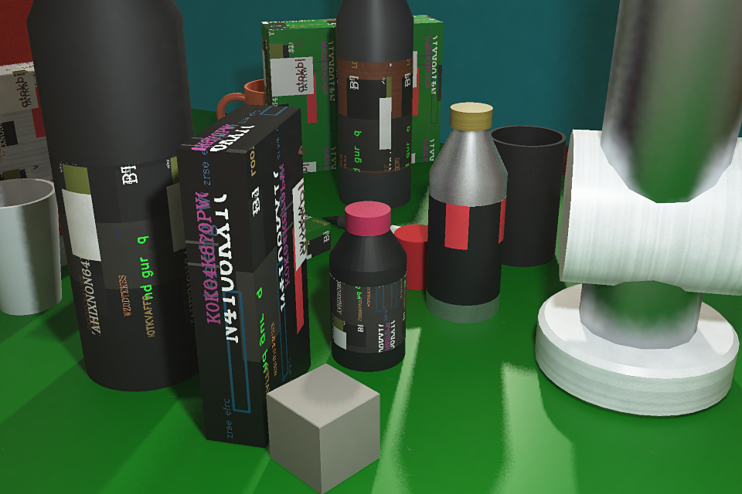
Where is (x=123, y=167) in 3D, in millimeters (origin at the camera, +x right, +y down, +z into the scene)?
(-144, -46, 471)

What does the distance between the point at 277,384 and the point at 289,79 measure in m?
0.485

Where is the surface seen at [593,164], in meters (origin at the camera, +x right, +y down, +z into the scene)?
(0.131, -0.049, 0.478)

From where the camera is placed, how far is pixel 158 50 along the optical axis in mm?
460

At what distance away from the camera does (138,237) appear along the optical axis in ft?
1.607

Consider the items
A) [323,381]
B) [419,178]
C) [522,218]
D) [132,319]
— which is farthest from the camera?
[419,178]

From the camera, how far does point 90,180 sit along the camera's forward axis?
1.552 ft

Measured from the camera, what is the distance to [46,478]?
1.489 feet

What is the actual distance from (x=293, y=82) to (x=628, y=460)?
0.574 m

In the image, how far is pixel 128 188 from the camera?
0.476 m

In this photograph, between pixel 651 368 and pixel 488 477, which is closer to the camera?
pixel 488 477

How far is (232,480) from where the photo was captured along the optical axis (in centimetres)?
45.1

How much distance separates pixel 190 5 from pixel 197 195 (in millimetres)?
1122

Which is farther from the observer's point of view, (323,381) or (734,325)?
(734,325)

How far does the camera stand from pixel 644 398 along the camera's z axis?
495 mm

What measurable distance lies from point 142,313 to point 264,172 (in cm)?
14.1

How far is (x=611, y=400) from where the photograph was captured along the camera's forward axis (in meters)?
0.502
